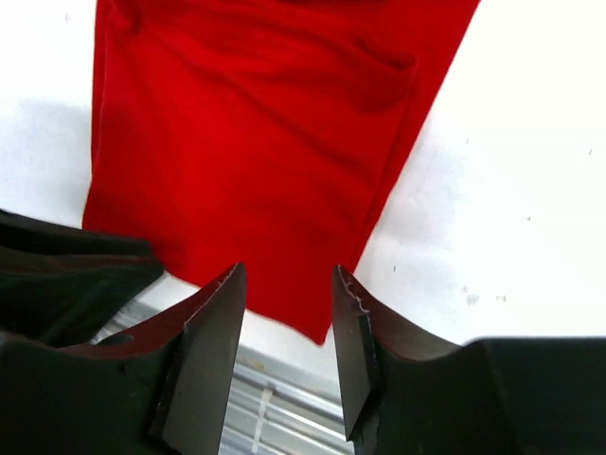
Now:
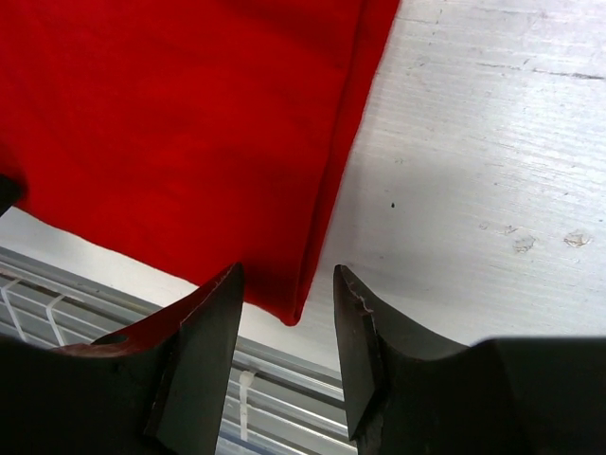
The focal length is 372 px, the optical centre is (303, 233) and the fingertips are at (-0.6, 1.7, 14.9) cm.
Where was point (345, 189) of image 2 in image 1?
[365, 255]
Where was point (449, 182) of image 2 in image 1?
[429, 257]
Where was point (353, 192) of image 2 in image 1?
[370, 259]
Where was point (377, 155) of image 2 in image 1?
[386, 238]
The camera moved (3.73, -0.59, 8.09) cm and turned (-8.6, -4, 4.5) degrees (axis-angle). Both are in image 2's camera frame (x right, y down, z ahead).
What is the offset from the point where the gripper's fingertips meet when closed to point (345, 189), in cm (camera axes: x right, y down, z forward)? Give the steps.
Match in image 1: (365, 255)
Lens distortion: small
Without the rotation = (365, 255) rotated by (8.6, 4, -4.5) degrees = (392, 193)
Parallax in x = 392 − 345 = 47 px
Pixels from centre = 392 − 303 = 89 px
Depth = (focal length × move right − pixels from centre × move ahead) ÷ parallax = (372 × 3.73 − 89 × 8.09) ÷ 47 = (1387.56 − 720.01) ÷ 47 = 667.55 ÷ 47 = 14.2 cm
Right of the camera = (x − centre x) × depth ÷ focal length = (345 − 303) × 14.2 ÷ 372 = 1.6 cm
Down from the camera = (y − centre y) × depth ÷ focal length = (189 − 233) × 14.2 ÷ 372 = -1.7 cm
Offset = (right, down, depth) − fingertips = (1.6, -1.7, 14.2) − (-0.6, 1.7, 14.9) = (2.2, -3.4, -0.7) cm
If I closed now, would that point be between the fingertips? no
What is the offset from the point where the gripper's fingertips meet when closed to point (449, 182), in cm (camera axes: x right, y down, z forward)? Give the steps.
Match in image 1: (429, 257)
Lens distortion: small
Without the rotation = (429, 257) rotated by (8.6, 4, -4.5) degrees = (459, 190)
Parallax in x = 459 − 449 = 10 px
Pixels from centre = 459 − 303 = 156 px
Depth = (focal length × move right − pixels from centre × move ahead) ÷ parallax = (372 × 3.73 − 156 × 8.09) ÷ 10 = (1387.56 − 1262.04) ÷ 10 = 125.52 ÷ 10 = 12.6 cm
Right of the camera = (x − centre x) × depth ÷ focal length = (449 − 303) × 12.6 ÷ 372 = 4.9 cm
Down from the camera = (y − centre y) × depth ÷ focal length = (182 − 233) × 12.6 ÷ 372 = -1.7 cm
Offset = (right, down, depth) − fingertips = (4.9, -1.7, 12.6) − (-0.6, 1.7, 14.9) = (5.5, -3.4, -2.3) cm
If I closed now, would that point be between the fingertips? no
